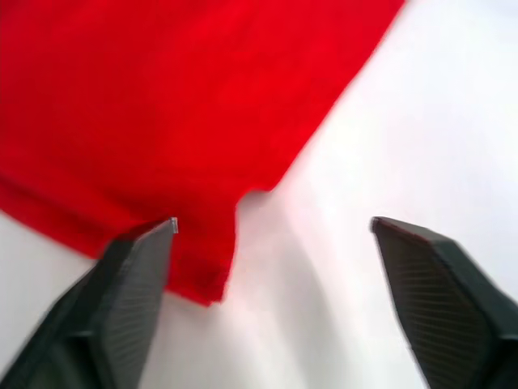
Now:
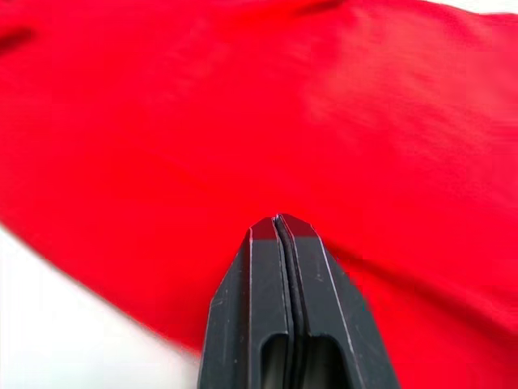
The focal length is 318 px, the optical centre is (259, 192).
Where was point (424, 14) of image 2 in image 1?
out of view
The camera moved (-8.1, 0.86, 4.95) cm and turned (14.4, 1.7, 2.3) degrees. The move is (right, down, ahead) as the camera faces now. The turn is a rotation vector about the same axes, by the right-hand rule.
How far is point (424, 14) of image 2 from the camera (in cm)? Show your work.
Same point in image 1: out of view, so can't triangulate
Depth ≈ 22.5 cm
